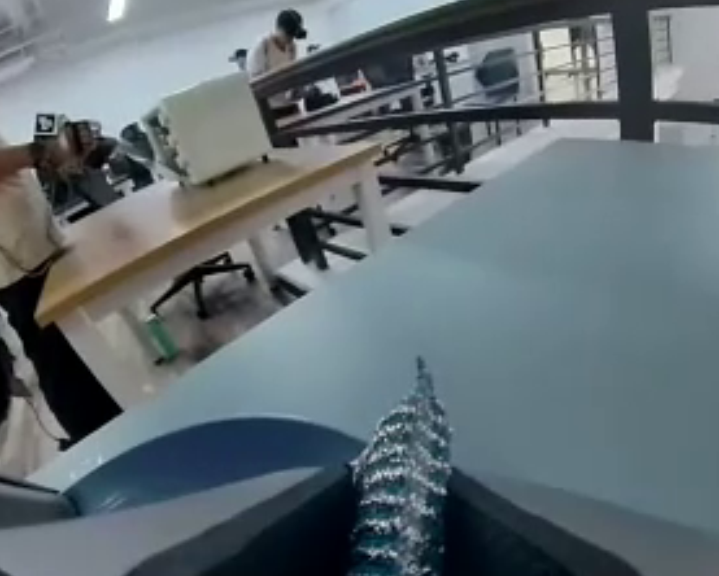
Seen from the camera, the plate located at column 195, row 460 lies at a depth of 19.4 centimetres.
The camera sees the surface at column 369, row 315 at a depth of 30.3 centimetres.
The z-distance from the camera to the surface at column 689, row 60 is 437.7 centimetres.
The distance from the camera to the surface at column 185, row 361 is 178.9 centimetres.
Along the camera's viewing axis, the surface at column 320, row 457 is 17.5 centimetres out.
The camera is separated from the surface at column 585, row 478 by 14.7 centimetres.
The surface at column 201, row 442 sits 19.3 centimetres from the camera.
